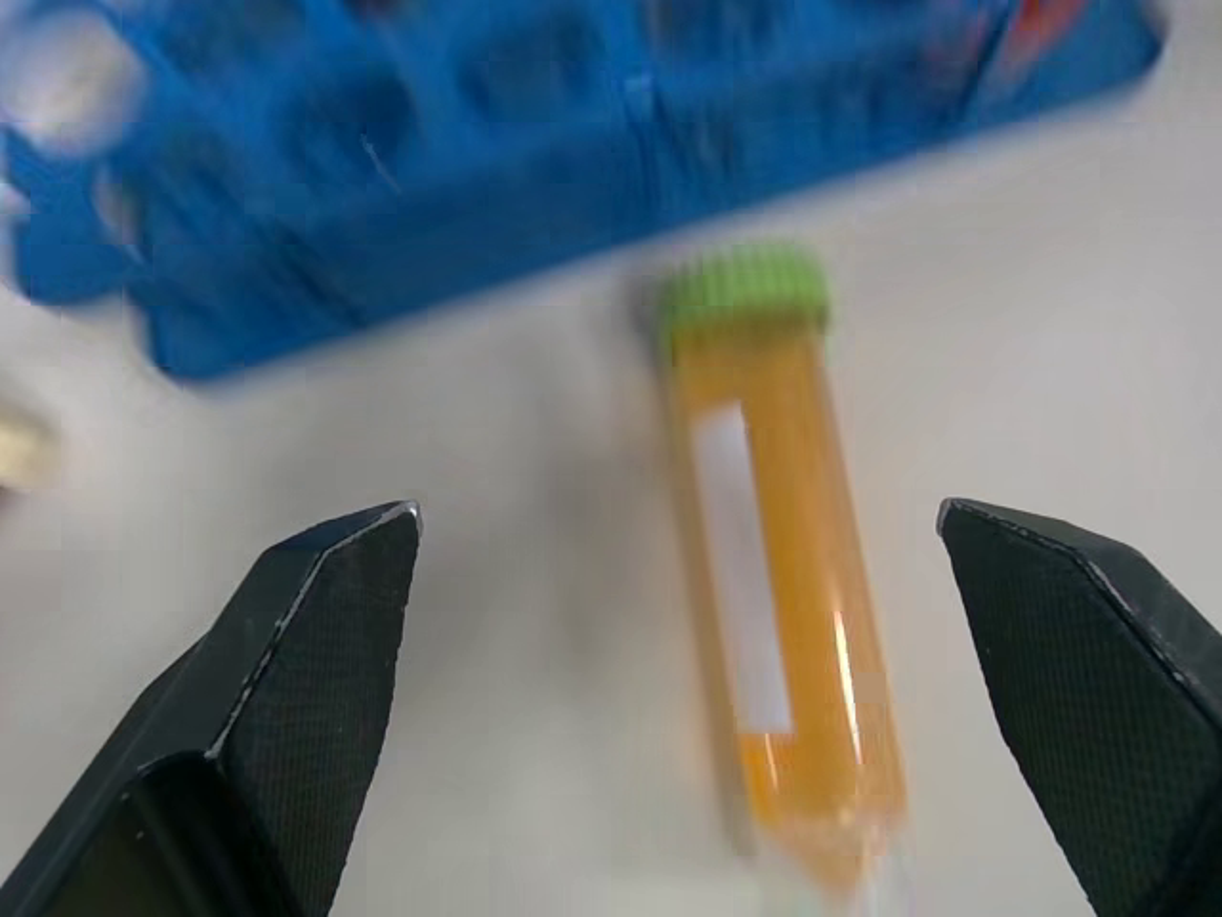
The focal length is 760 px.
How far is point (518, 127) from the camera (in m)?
0.14
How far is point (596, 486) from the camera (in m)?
0.17
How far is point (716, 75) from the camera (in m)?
0.14
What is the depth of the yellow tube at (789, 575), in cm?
15.4
